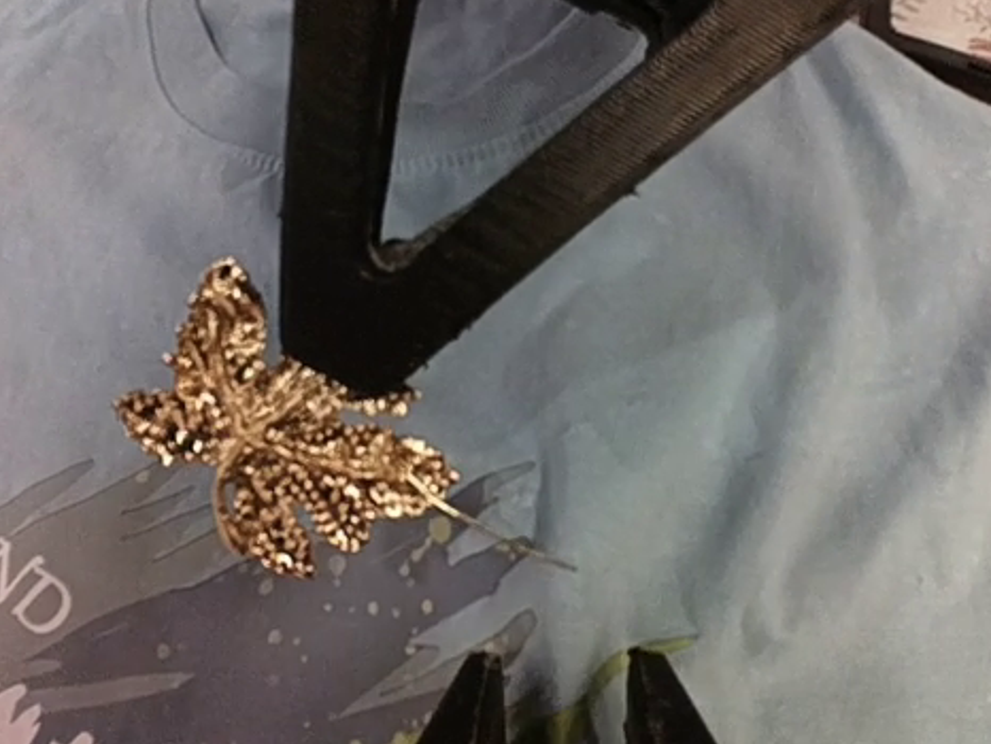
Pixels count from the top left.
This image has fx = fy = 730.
Suppose the image were accidentally flipped top-to-bottom. On which side of centre would the light blue T-shirt at (870, 417) then be, right or left?
Right.

After spinning the image half a turn, is the gold glittery brooch on the right-hand side?
Yes.

Which half of the photo should I crop off to keep the part of the light blue T-shirt at (870, 417), right or left?
Left.

